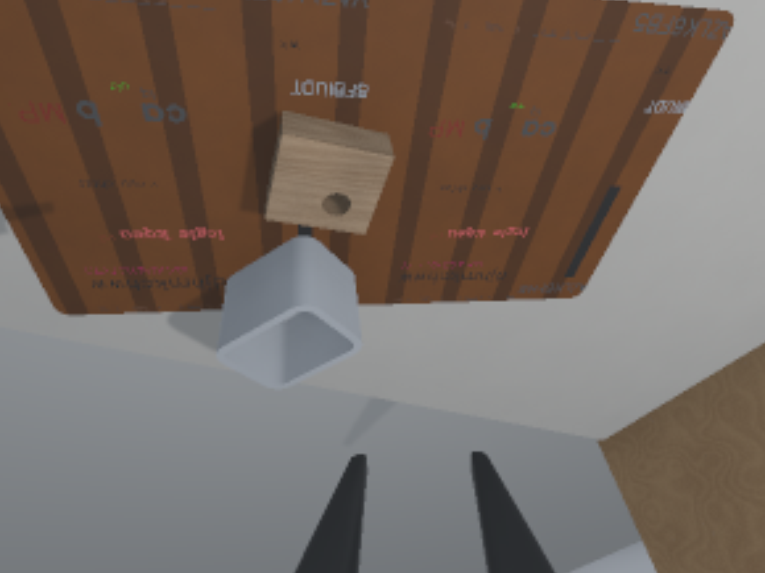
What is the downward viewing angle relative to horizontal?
~41 degrees
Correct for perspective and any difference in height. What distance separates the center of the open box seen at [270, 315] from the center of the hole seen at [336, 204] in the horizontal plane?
~4.8 inches
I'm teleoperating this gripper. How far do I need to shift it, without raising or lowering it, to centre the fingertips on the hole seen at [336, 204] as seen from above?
~4.6 inches
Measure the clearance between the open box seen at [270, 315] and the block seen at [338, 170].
~1.5 inches
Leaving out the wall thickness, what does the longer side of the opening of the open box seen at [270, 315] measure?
~3.5 inches
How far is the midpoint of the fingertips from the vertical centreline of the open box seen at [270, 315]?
~9.3 inches
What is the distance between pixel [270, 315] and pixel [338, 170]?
~4.9 inches
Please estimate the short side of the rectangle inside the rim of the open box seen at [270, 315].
~2.7 inches
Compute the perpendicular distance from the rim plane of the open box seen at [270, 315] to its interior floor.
~2.8 inches
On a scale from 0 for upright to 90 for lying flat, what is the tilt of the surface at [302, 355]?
~0 degrees
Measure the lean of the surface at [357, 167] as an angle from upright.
~90 degrees
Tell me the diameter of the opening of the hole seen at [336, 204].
~0.8 inches
